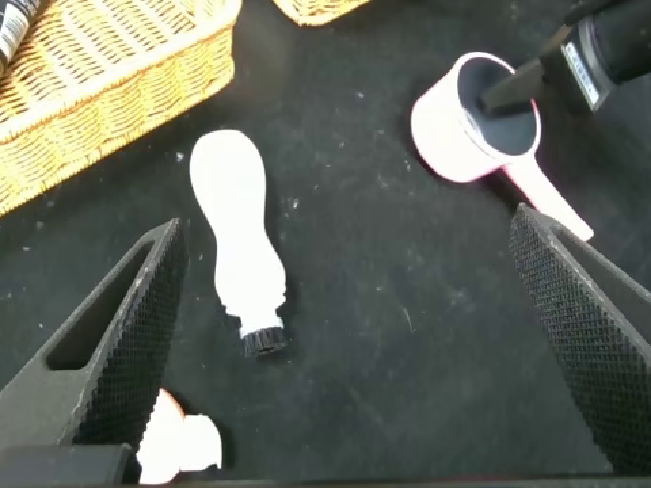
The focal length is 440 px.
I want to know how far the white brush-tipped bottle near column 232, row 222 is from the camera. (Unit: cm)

approximately 27.9cm

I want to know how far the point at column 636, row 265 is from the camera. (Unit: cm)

approximately 36.9cm

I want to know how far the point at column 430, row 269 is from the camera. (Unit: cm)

approximately 32.4cm

